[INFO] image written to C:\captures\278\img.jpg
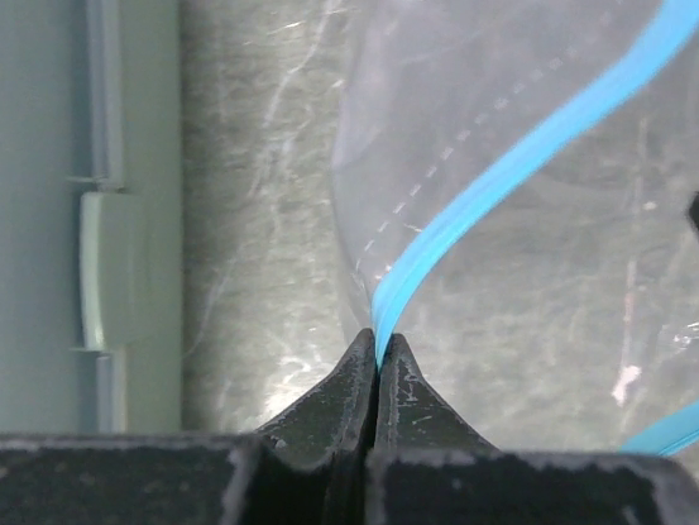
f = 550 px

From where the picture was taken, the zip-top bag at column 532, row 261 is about 15.5 inches away.
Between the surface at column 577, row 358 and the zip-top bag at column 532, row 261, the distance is 3.2 inches.
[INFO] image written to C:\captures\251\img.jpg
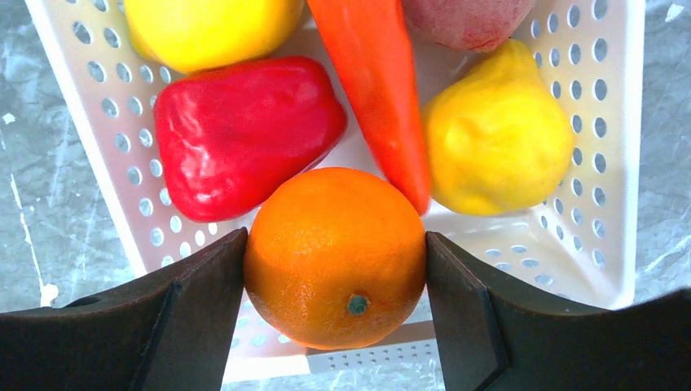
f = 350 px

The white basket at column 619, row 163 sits 5.3 inches from the camera.
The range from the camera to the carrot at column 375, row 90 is 5.5 inches.
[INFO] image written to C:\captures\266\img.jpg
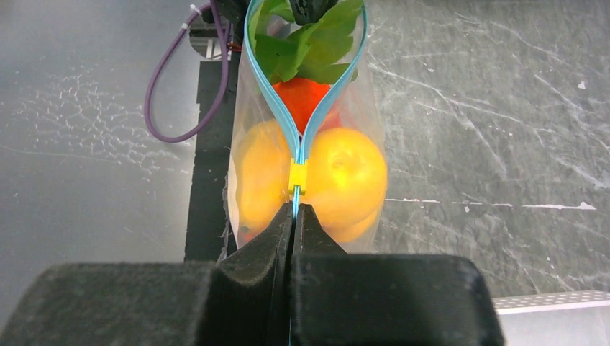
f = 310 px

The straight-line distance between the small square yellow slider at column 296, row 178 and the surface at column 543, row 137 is 17.9 inches.
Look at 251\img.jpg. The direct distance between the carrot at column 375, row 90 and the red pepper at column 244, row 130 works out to 2.3 inches.
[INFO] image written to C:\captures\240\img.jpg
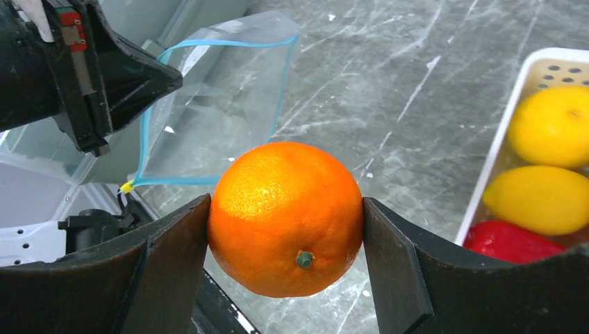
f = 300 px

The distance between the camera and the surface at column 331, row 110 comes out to 16.9 inches.
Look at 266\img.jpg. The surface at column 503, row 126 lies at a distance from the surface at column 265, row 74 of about 16.2 inches.
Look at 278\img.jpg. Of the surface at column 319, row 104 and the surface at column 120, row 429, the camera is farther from the surface at column 319, row 104.
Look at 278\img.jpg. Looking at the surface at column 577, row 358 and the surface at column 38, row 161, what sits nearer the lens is the surface at column 38, row 161.
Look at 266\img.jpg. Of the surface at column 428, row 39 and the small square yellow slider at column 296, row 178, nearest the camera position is the small square yellow slider at column 296, row 178.
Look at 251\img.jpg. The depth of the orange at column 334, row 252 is 4.5 inches.
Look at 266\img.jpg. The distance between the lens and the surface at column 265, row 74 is 6.3 inches.
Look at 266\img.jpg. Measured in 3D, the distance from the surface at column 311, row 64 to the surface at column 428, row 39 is 14.5 inches.
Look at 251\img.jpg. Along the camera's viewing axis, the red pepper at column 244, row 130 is 6.1 inches out.
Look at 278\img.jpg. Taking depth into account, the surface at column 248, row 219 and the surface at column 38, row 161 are 6.3 inches apart.
